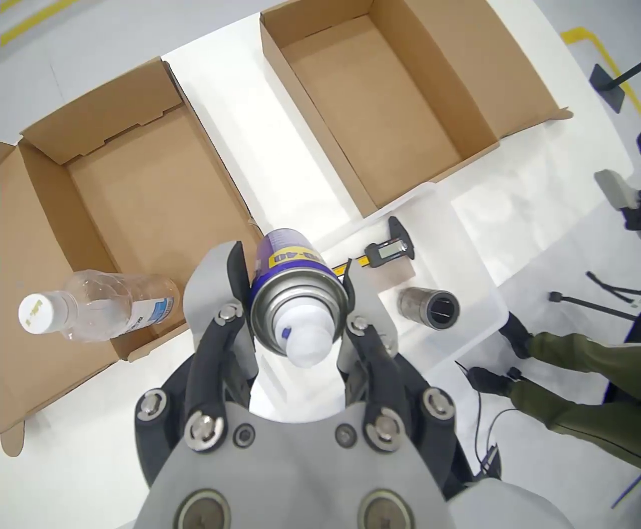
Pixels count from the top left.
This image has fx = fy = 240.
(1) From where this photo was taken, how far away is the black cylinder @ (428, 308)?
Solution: 30.0 cm or so.
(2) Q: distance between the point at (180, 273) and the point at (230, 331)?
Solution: My estimate is 29.4 cm.
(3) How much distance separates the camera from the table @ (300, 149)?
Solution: 36.9 cm from the camera.
